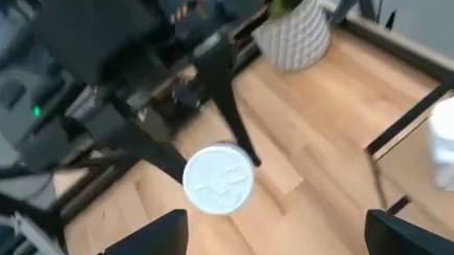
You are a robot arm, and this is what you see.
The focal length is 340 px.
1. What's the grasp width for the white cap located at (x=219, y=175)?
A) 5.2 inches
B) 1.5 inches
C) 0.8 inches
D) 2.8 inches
B
